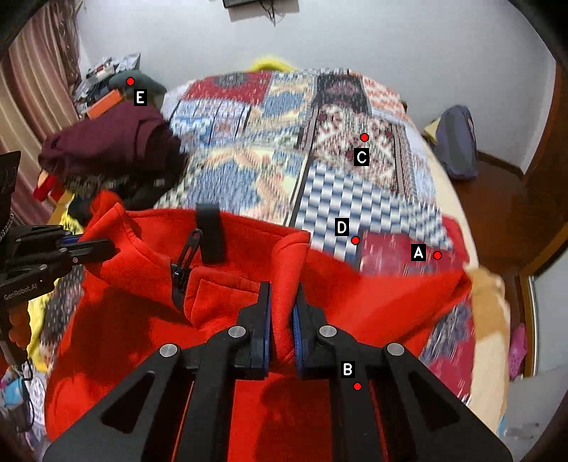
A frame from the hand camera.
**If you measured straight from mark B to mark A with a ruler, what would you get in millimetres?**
about 277 mm

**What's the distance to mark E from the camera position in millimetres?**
about 985 mm

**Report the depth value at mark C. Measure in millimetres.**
about 392 mm

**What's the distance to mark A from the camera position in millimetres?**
about 241 mm

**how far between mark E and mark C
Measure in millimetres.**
about 1607 mm

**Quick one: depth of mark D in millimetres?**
about 271 mm

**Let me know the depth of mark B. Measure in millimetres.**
about 48 mm

